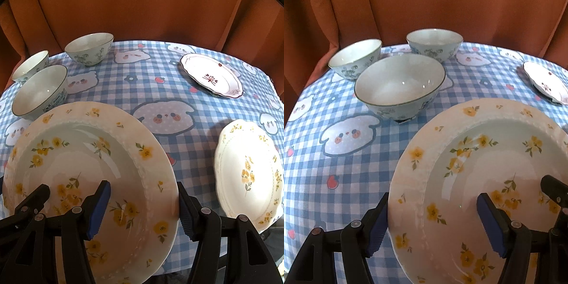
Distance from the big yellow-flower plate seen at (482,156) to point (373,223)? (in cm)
Roughly 10.9 cm.
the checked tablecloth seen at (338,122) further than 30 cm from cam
No.
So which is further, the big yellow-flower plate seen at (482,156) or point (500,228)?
The big yellow-flower plate seen at (482,156).
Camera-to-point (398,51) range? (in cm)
Roughly 36.5 cm.
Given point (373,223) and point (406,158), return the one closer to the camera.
Point (373,223).
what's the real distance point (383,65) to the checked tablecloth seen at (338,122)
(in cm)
Roughly 13.3 cm.
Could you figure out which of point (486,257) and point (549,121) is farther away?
Point (549,121).
